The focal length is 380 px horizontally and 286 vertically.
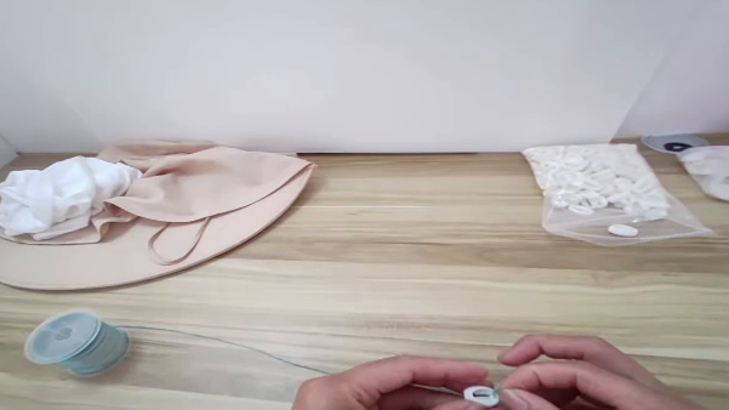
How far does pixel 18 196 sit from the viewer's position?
1.178 feet

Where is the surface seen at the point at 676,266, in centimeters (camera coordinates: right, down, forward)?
(23.4, 6.2, 30.8)

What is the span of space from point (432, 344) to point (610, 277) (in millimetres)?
155

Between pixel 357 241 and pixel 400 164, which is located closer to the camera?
pixel 357 241

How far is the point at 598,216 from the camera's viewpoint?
1.159 feet

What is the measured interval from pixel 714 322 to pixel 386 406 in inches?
9.09

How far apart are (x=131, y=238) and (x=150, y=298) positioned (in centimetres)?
9.9

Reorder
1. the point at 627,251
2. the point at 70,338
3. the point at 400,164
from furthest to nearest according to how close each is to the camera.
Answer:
the point at 400,164, the point at 627,251, the point at 70,338

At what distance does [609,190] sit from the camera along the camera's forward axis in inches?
14.54

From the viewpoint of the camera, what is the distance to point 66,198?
1.175 ft

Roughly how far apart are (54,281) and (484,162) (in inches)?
18.37

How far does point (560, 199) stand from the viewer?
366mm

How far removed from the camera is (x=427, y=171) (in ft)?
1.429

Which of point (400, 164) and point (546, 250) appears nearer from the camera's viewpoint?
point (546, 250)

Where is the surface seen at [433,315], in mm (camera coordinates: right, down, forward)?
(50, 108, 281)

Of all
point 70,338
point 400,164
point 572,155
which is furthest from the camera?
point 400,164

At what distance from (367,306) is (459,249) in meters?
0.105

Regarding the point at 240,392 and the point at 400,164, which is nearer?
the point at 240,392

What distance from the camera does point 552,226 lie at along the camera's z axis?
0.330 metres

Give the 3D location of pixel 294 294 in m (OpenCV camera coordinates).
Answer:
(-0.057, 0.096, 0.303)

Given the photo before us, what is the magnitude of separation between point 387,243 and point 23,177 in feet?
1.222

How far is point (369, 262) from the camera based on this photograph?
32.6cm

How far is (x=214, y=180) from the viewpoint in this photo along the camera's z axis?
0.413 meters
